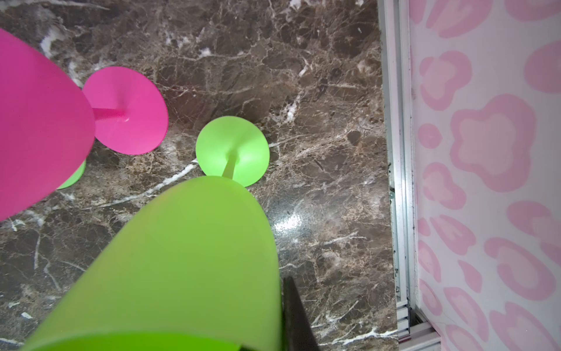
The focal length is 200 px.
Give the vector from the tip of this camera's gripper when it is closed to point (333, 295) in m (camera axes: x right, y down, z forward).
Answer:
(0.083, 0.116, 0.199)

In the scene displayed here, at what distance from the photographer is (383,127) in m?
0.225

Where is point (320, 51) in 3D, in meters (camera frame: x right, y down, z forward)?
(0.041, -0.116, 0.194)

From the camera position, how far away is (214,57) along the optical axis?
184 mm

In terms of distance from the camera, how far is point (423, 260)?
34.8cm

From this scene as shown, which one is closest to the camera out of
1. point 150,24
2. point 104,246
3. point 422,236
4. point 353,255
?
point 150,24

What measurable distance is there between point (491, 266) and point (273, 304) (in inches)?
12.46

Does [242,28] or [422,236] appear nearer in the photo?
[242,28]

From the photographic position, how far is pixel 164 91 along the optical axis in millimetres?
187

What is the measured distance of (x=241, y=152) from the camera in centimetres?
18.9

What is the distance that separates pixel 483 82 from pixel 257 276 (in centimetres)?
27.0

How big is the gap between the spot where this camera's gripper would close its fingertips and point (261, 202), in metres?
0.142

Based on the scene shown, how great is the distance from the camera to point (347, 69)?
20.2cm

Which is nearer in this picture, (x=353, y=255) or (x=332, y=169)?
(x=332, y=169)

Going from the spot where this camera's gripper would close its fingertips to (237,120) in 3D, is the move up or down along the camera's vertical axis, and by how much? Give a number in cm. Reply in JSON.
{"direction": "up", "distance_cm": 9.9}

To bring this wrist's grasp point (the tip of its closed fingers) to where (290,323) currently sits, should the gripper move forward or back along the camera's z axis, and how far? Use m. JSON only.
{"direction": "back", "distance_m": 0.029}

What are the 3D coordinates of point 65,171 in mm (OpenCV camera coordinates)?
(-101, -2, 93)

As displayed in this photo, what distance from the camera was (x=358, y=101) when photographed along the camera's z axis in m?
0.213

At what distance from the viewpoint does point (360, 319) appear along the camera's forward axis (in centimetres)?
31.7

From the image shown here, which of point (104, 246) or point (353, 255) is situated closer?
point (104, 246)

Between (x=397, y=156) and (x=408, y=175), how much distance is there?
1.44 inches

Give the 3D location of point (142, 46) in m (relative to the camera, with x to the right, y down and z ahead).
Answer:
(-0.121, -0.109, 0.174)

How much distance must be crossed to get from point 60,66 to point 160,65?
0.082 metres

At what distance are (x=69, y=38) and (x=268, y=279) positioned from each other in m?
0.246

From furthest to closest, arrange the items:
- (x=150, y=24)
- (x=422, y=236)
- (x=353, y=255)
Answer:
(x=422, y=236) → (x=353, y=255) → (x=150, y=24)

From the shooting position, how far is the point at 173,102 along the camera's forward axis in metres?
0.191

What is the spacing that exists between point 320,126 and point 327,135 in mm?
13
